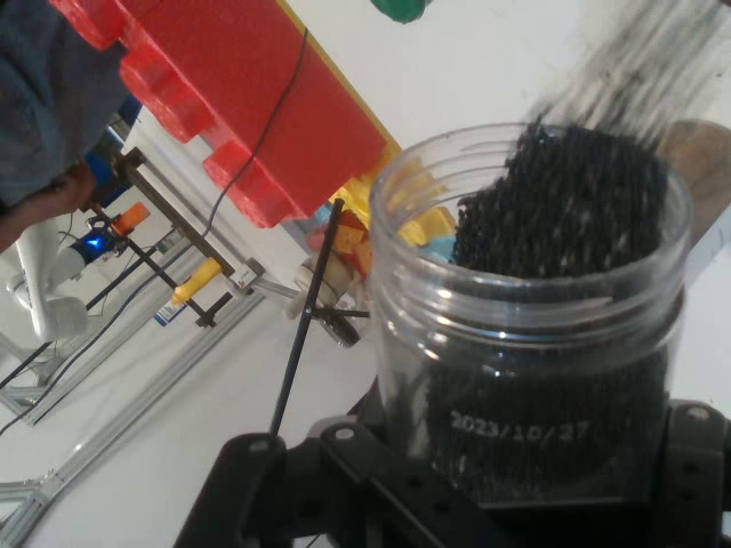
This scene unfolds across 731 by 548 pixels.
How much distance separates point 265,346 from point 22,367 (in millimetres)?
2171

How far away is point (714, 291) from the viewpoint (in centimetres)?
45.4

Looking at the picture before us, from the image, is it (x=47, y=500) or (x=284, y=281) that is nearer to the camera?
(x=284, y=281)

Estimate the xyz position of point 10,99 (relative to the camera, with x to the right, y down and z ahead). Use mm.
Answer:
(-468, -227, 914)

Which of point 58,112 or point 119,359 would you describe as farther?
point 119,359

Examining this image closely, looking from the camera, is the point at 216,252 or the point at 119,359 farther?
the point at 119,359

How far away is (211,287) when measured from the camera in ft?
8.390

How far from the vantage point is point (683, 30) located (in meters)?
0.321

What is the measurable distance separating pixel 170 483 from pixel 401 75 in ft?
6.595

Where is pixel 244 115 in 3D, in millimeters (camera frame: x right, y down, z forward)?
(-148, -189, 833)

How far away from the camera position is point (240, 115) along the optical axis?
0.831m

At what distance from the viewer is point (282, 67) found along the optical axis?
2.779ft

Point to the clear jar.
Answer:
(531, 321)

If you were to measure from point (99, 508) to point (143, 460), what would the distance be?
0.690 feet

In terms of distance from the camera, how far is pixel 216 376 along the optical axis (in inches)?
101.28

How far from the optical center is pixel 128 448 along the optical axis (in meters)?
2.620

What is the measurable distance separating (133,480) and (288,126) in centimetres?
195.9

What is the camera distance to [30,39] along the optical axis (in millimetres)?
921
